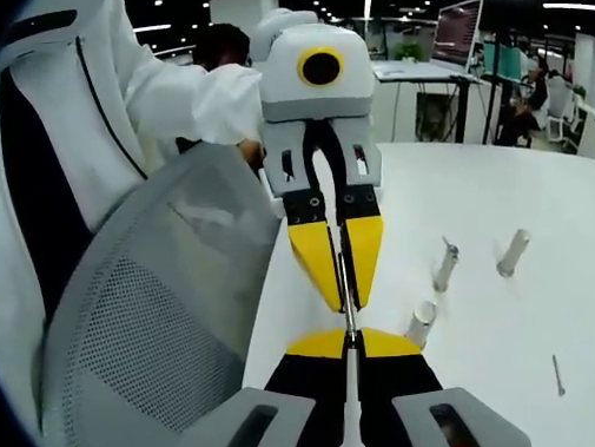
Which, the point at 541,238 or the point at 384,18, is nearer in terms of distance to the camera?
the point at 541,238

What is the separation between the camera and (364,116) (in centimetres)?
16.4

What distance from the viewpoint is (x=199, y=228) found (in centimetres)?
30.5

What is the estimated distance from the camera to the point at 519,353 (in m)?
0.152

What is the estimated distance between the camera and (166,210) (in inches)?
10.42

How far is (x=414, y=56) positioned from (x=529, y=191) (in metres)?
3.228

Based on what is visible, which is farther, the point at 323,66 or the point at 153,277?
the point at 153,277

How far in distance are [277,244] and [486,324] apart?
287 millimetres

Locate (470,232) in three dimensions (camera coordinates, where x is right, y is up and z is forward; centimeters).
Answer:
(24.5, -1.5, 29.6)

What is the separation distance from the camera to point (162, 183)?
0.263 meters

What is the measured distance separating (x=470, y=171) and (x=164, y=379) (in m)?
0.595

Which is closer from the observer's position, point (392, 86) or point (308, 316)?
point (308, 316)

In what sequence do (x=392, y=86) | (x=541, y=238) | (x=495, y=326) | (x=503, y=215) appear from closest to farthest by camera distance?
(x=495, y=326), (x=541, y=238), (x=503, y=215), (x=392, y=86)

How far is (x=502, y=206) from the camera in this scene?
1.049ft

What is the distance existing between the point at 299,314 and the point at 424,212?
0.794ft

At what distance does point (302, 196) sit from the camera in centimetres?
13.7

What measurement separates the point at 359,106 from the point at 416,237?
223mm

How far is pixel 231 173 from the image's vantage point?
13.99 inches

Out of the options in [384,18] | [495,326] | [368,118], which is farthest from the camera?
[384,18]

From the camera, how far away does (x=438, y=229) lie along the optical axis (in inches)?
12.42

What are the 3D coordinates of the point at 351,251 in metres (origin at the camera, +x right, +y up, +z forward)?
(0.027, -0.014, 0.123)

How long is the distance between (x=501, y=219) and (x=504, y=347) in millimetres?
221

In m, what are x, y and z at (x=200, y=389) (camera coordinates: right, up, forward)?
(-0.110, -0.172, 0.208)
